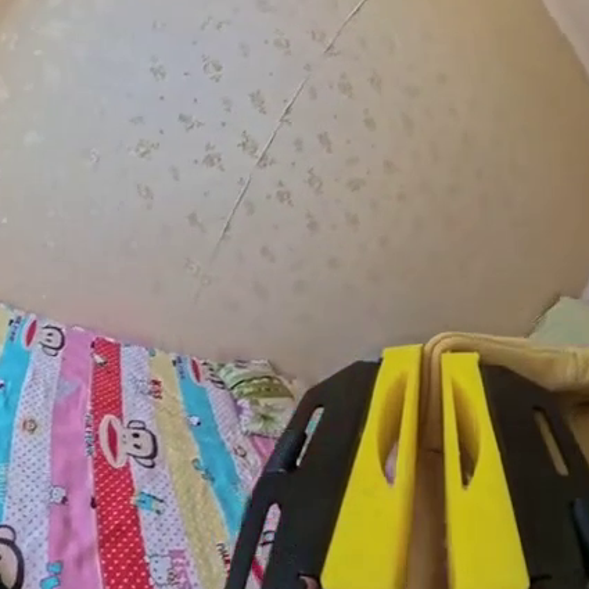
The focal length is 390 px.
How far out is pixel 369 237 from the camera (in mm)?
1630

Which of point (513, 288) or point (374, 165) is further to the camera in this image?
point (513, 288)

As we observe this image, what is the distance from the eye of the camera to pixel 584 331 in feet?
6.530

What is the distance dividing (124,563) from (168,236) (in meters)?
1.028

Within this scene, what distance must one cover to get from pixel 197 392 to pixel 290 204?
2.477ft

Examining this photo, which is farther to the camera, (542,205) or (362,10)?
(542,205)

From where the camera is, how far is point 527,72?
1483 millimetres

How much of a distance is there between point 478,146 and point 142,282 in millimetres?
1497

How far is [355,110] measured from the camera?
1.409 m

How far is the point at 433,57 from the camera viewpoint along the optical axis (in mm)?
1382

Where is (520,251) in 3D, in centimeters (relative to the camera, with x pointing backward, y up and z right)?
(-192.3, 27.6, 122.7)

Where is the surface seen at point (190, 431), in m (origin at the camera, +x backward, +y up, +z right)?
(-1.187, -0.406, -0.342)

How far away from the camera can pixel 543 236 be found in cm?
193.3

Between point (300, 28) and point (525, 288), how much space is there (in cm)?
184.6

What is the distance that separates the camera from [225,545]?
2.694ft

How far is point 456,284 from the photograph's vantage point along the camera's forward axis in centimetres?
187.0

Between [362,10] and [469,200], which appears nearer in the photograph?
[362,10]

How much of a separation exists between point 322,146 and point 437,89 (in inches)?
21.33

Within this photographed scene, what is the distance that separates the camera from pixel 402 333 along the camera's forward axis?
6.155 feet

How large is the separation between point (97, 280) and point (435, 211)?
139.5cm

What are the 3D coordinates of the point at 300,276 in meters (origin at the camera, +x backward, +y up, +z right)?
(-1.609, 0.073, 0.021)
